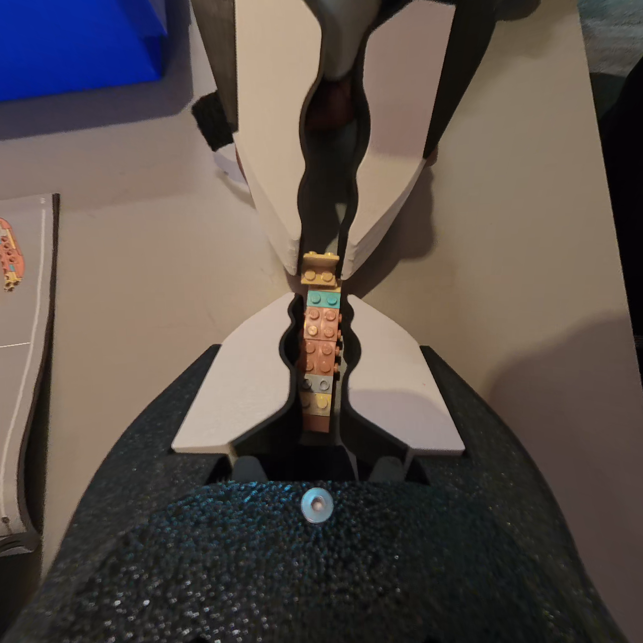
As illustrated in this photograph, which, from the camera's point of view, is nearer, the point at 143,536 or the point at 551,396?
the point at 143,536

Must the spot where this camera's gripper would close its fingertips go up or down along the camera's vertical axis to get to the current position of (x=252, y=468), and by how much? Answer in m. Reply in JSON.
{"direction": "down", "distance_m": 0.043}

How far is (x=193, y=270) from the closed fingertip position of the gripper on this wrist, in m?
0.078

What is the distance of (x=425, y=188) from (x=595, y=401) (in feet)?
0.483

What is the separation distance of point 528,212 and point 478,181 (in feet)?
0.112

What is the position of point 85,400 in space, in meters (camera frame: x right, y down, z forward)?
(-0.126, 0.042, 0.144)

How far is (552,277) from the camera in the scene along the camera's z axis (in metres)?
0.153

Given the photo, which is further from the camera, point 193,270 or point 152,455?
point 193,270

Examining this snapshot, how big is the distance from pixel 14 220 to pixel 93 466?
0.154 meters

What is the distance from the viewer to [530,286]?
0.152m

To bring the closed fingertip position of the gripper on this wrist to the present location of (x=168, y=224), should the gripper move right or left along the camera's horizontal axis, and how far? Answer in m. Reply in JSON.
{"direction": "left", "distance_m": 0.092}

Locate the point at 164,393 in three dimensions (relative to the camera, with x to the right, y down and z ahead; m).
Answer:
(-0.043, 0.020, 0.075)

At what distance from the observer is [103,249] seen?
161 millimetres

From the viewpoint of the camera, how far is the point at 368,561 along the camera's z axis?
0.043m

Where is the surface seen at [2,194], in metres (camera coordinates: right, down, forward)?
(-0.200, -0.080, 0.169)

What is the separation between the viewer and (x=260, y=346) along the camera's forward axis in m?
0.092

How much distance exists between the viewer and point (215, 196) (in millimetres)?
167

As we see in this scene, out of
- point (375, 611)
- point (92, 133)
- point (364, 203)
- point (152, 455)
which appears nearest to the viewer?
point (375, 611)

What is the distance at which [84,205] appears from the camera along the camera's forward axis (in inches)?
6.57

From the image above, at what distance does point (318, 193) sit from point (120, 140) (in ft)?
0.445

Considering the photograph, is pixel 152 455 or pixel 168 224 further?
pixel 168 224

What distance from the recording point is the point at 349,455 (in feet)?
0.450

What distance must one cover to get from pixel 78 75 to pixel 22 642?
0.884ft

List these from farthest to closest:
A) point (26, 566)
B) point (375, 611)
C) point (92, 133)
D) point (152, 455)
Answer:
point (92, 133) > point (26, 566) > point (152, 455) > point (375, 611)

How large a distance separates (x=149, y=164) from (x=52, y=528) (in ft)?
0.678

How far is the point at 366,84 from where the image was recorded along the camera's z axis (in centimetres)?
8.9

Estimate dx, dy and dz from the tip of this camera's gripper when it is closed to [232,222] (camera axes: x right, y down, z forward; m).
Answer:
(-0.053, -0.048, 0.021)
